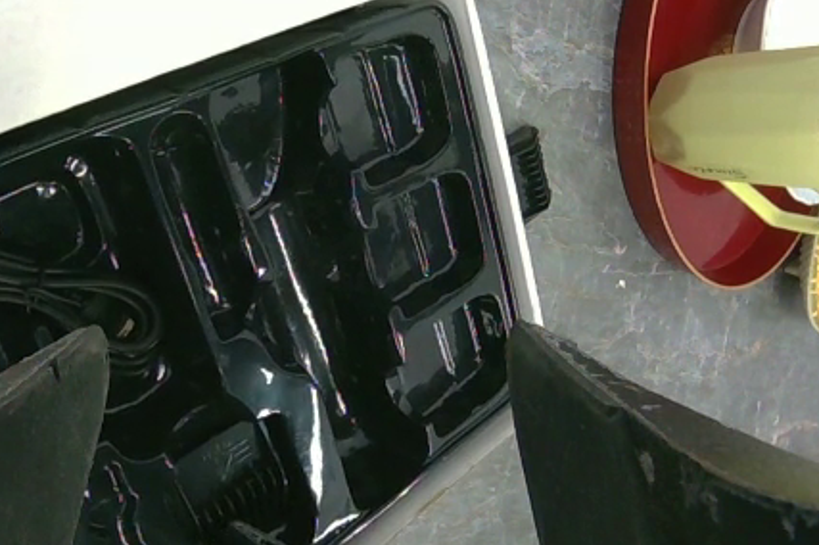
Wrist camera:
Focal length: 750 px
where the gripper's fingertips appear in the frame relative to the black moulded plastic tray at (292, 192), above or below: below
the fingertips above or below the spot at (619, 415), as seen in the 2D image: above
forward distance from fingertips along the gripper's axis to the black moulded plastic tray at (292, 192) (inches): 5.3
